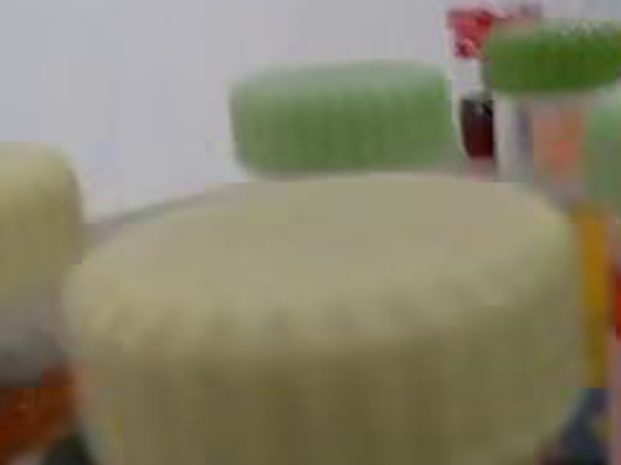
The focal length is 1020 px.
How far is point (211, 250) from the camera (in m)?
0.070
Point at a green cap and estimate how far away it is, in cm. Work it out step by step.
Position in the image: (306, 116)
Endpoints: (231, 124), (449, 111)
Apparent size = √((449 - 231)² + (124 - 111)²) = 218 px
Real size ≈ 3.4 cm
Depth = focal length · real size / apparent size = 1020 · 3.4 / 218 = 15.9 cm
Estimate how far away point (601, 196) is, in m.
0.127
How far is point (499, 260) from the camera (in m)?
0.065
